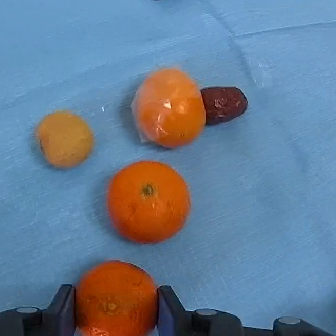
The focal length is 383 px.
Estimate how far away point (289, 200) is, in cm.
18.8
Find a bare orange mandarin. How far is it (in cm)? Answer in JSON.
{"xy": [116, 304], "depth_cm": 13.1}
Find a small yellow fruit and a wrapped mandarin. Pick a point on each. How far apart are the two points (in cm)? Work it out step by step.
Small yellow fruit: pixel (64, 138), depth ≈ 17.4 cm
Wrapped mandarin: pixel (170, 107), depth ≈ 17.5 cm
Offset in the image plane ≈ 5.2 cm
Depth offset = 17.5 - 17.4 = 0.1 cm
Distance = sqrt(offset in the image plane^2 + depth offset^2) = sqrt(5.2^2 + 0.1^2) = 5.2 cm
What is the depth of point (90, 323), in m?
0.13
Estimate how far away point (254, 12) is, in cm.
23.0
